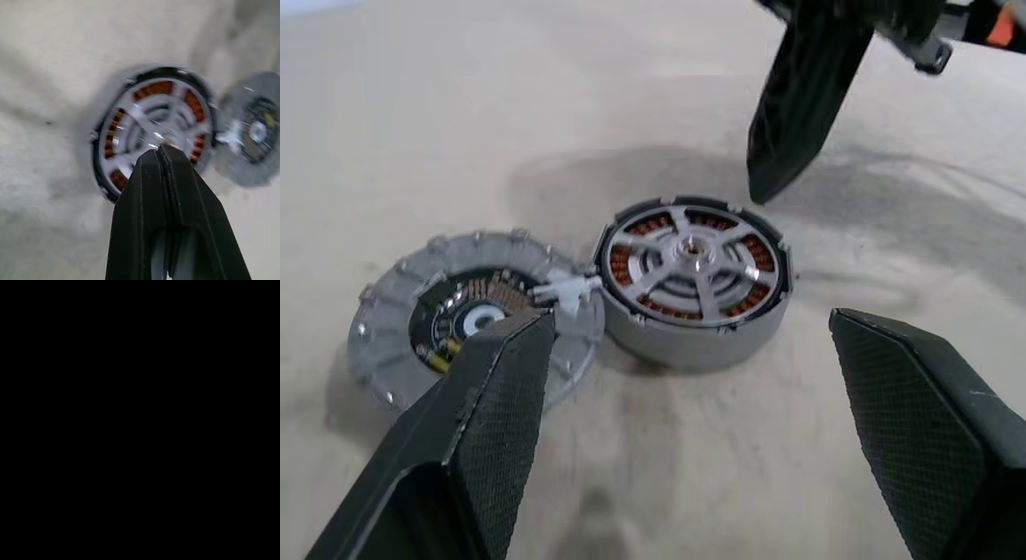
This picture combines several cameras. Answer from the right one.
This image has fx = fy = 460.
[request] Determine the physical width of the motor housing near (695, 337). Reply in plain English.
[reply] roughly 7.8 cm
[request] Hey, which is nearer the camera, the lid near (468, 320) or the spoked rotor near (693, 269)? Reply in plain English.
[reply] The lid is nearer the lens.
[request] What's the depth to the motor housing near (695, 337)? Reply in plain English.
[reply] I'd estimate 17.7 cm.
